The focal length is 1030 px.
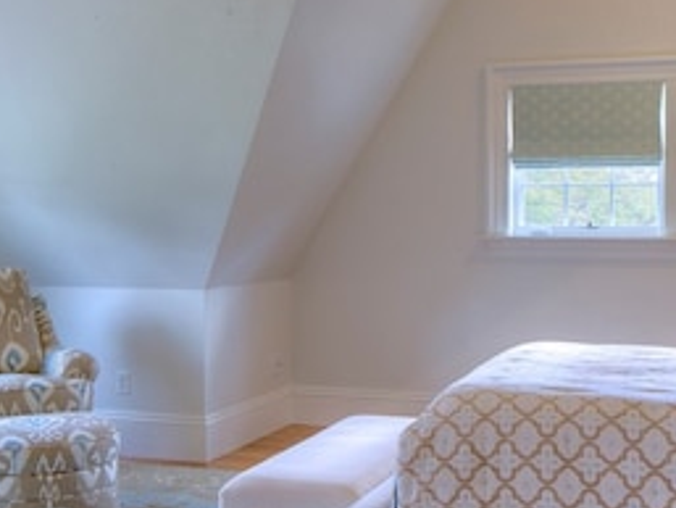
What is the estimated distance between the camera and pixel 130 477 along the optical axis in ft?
15.1

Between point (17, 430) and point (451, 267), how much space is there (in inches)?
104

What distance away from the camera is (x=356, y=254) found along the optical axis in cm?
573

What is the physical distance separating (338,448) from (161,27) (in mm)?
1925

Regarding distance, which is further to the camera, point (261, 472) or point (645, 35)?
point (645, 35)

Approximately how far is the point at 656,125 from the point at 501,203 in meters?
0.88

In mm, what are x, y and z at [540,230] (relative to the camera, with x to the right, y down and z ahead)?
(1070, -126, 5415)

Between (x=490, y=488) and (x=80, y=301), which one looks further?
(x=80, y=301)

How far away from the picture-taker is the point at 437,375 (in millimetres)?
5578

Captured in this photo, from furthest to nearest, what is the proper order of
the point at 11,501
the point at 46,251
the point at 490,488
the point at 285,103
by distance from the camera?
the point at 46,251 → the point at 285,103 → the point at 11,501 → the point at 490,488

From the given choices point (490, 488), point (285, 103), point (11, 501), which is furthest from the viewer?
point (285, 103)

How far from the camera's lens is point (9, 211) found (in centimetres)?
506

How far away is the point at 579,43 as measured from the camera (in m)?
5.21

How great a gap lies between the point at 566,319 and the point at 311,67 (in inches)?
77.9

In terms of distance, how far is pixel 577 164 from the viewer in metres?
5.32

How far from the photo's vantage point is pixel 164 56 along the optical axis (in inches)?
164

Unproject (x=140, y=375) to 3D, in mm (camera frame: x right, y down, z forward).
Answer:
(-991, 608, 5189)

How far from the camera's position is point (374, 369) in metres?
5.71

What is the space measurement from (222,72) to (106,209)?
1.07 metres

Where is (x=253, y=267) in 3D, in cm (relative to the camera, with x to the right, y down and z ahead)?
(-44, 7, 537)

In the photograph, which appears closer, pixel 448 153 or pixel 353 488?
pixel 353 488

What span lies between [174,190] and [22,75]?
2.68 ft

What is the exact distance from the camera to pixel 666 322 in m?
5.15
